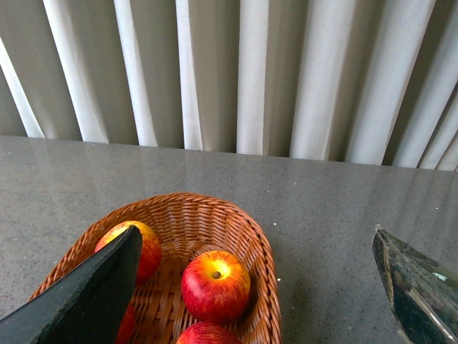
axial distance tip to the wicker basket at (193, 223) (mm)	251
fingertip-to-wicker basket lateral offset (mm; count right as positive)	-60
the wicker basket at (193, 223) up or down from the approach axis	down
